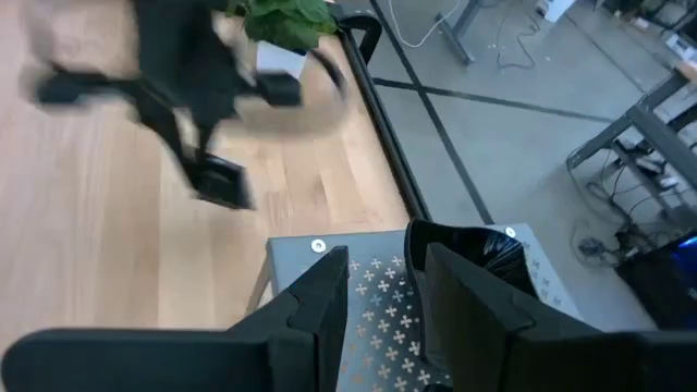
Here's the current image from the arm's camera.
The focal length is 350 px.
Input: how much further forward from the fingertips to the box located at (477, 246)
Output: Around 10.9 centimeters forward.
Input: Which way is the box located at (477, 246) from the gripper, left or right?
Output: The answer is right.
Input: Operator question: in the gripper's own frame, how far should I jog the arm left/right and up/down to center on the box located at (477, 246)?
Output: Move the gripper 7.2 centimeters right and 5.5 centimeters down.
